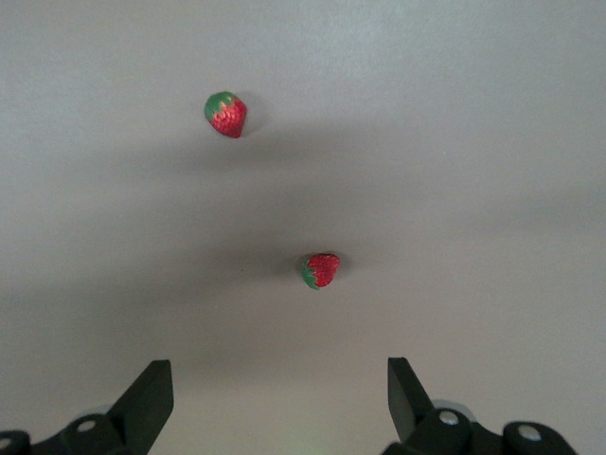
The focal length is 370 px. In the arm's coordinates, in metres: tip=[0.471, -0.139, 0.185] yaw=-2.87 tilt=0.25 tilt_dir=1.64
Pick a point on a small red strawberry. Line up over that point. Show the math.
Small red strawberry: at (223, 109)
Spot straight below the gripper: (302, 220)
Error right in the picture ≈ -0.058 m
Error up in the picture ≈ 0.101 m
Picture right, in the arm's axes = (cos(yaw), sin(yaw)) = (cos(-2.87), sin(-2.87)) = (-0.963, -0.268)
Picture up, in the arm's axes = (-sin(yaw), cos(yaw)) = (0.268, -0.963)
Move = error right × picture right + error up × picture up = -0.058 × (-0.963, -0.268) + 0.101 × (0.268, -0.963) = (0.083, -0.082) m
New position = tip + move = (0.471, -0.139) + (0.083, -0.082) = (0.554, -0.221) m
Distance to move = √(0.083² + (-0.082)²) = 0.117 m
Lined up before the move (within 0.02 m)? 0.117 ≥ 0.02, so no
